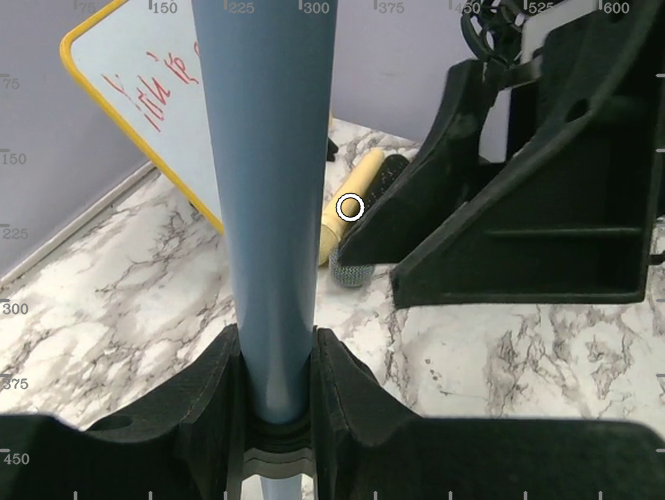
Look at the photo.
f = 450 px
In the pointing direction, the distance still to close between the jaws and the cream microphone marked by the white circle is 33.5 cm.
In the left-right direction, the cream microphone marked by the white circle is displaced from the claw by 6.7 cm right.
